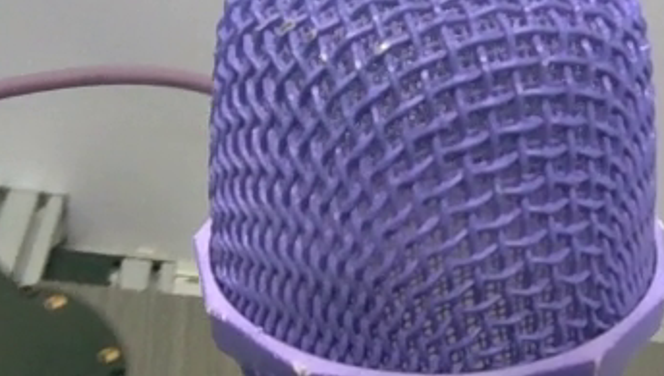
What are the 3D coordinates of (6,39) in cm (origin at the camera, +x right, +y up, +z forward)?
(-21.7, 9.9, 61.3)

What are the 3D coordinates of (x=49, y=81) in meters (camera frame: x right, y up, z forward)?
(-0.196, 0.073, 0.631)

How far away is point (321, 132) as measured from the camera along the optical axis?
76 mm

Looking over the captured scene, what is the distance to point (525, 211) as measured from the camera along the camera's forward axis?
7.4 centimetres

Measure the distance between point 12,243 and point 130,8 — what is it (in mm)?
199

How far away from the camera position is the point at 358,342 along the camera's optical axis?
0.078 meters

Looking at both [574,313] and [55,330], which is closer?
[574,313]

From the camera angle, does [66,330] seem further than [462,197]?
Yes

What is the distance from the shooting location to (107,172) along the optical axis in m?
0.682

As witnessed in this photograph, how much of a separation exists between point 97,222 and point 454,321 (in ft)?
2.186

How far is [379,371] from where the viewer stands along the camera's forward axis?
0.078 metres

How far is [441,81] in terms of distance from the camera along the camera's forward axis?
0.073m

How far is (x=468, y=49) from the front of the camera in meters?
0.073

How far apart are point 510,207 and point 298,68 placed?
23 mm

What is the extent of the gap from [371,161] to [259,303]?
0.76 inches

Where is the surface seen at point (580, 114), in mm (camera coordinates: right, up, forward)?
(23, 7, 75)

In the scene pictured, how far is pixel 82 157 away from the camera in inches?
26.52

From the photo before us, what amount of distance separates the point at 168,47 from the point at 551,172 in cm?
56.7

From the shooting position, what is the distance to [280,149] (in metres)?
0.078

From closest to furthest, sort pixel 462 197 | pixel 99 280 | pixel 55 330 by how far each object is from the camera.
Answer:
1. pixel 462 197
2. pixel 55 330
3. pixel 99 280

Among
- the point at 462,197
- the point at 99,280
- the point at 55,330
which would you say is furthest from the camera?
the point at 99,280

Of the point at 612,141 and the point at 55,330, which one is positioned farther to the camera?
the point at 55,330
